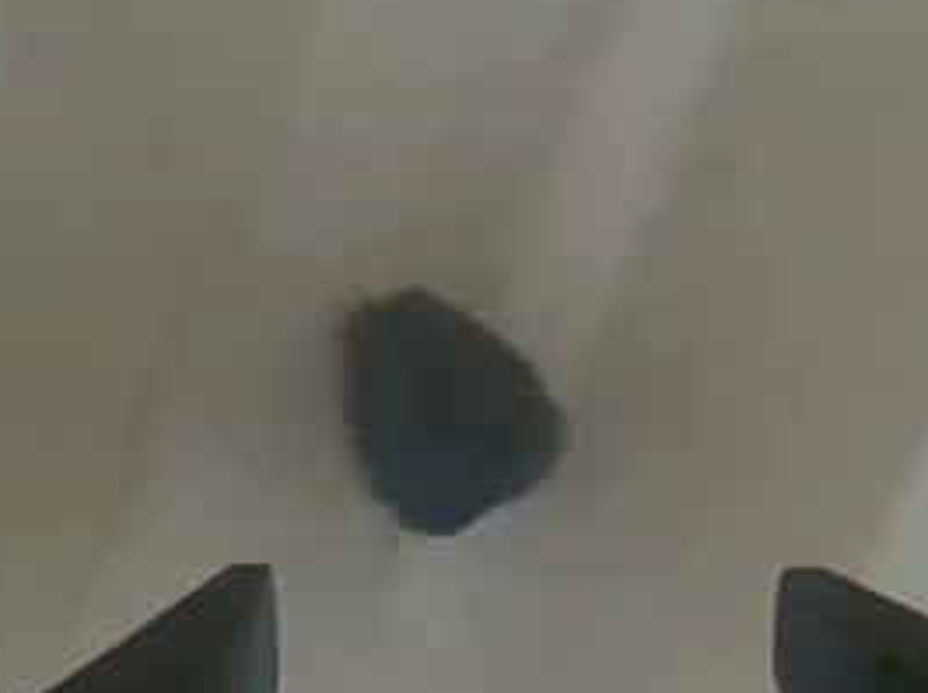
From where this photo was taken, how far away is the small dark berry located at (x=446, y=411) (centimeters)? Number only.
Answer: 13.5
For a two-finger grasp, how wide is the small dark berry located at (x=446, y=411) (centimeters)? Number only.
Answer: 2.3
